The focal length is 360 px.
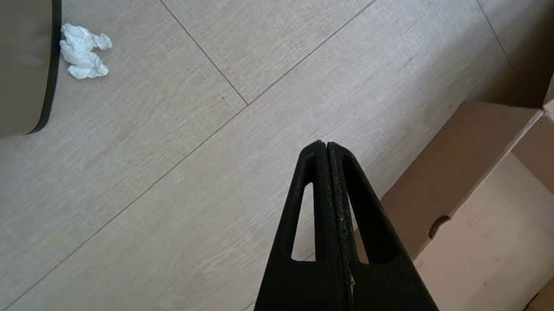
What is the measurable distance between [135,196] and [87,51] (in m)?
0.178

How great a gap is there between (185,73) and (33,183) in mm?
229

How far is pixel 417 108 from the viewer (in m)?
0.480

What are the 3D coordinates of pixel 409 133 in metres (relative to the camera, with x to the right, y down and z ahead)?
(0.182, -0.030, 0.485)

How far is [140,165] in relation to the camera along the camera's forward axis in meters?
0.457

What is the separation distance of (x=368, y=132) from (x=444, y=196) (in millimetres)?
132

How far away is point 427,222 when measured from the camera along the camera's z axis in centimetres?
39.2

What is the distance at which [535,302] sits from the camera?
1.784 feet

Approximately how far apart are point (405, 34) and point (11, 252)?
57.1 centimetres

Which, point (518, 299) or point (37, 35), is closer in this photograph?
point (37, 35)

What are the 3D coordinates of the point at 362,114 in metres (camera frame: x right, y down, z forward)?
(0.113, -0.054, 0.473)

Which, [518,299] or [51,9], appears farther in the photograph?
[518,299]

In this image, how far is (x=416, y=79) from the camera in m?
0.471

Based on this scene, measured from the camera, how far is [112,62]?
0.428 metres

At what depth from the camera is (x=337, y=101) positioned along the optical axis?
1.529 feet

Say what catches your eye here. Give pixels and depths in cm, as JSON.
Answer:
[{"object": "crumpled paper", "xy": [82, 51], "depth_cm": 41.0}]

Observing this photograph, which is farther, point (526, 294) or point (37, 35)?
point (526, 294)

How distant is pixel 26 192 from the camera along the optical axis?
448 millimetres
